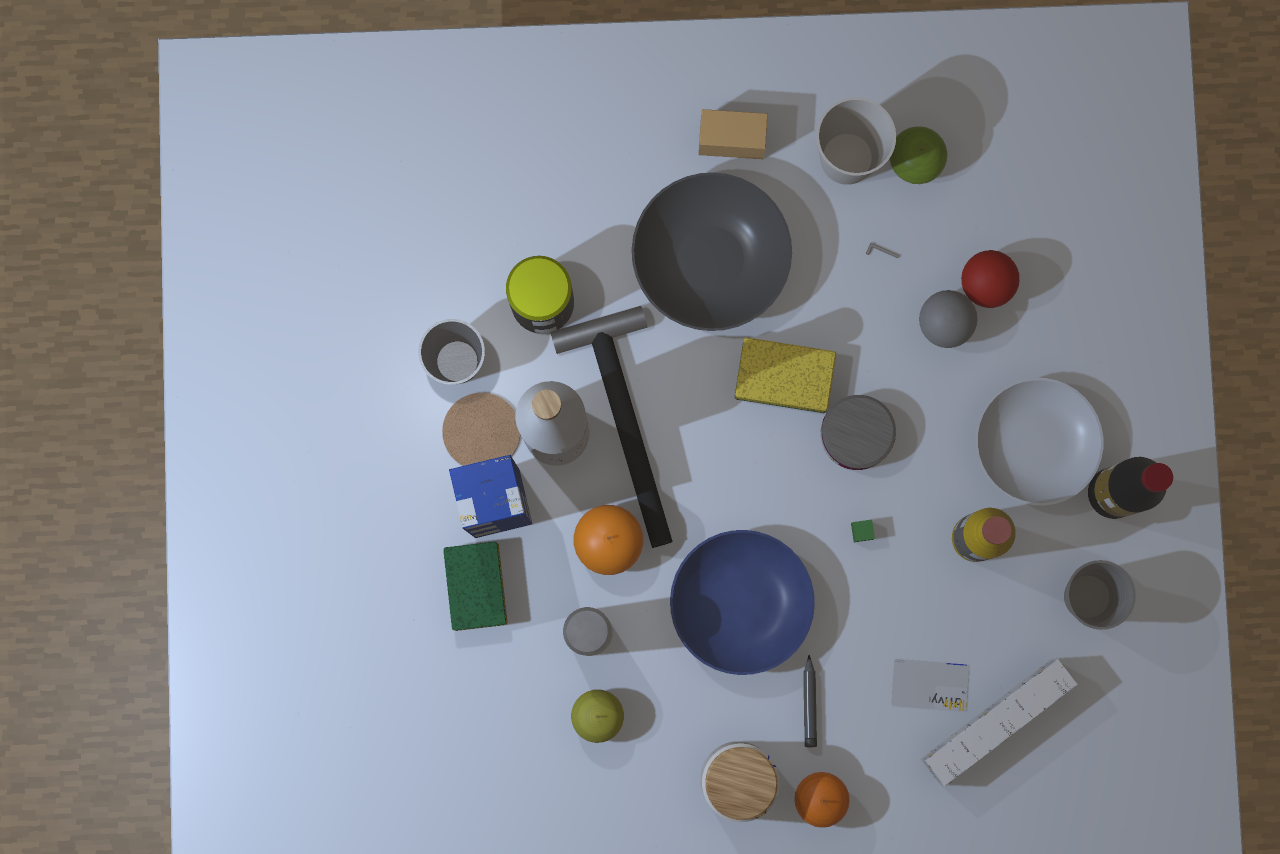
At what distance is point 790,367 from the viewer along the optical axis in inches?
102.95

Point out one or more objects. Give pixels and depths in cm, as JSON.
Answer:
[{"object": "can", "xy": [540, 294], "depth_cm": 254.2}, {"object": "bowl", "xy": [1039, 441], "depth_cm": 263.2}]

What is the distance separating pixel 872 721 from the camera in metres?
2.603

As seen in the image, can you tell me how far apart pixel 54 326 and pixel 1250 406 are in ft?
6.141

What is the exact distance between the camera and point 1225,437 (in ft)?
11.594

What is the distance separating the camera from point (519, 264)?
254.6cm

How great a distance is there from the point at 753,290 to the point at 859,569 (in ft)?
1.134

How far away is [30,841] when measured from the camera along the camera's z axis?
3469 mm

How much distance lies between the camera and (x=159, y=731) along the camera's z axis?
348.6 cm

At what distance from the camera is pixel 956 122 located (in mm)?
2674

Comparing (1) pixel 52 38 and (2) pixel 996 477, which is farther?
(1) pixel 52 38

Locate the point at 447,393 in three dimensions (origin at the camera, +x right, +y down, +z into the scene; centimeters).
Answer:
(-22.4, -3.9, 264.1)

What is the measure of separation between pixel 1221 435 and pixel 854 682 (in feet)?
3.842

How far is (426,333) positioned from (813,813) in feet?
2.271

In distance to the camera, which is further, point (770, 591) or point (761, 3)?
point (761, 3)

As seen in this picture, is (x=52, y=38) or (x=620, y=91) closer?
(x=620, y=91)

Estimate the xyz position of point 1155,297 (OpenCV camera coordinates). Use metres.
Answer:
(0.603, -0.151, 2.653)

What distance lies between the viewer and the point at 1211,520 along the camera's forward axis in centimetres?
262.7
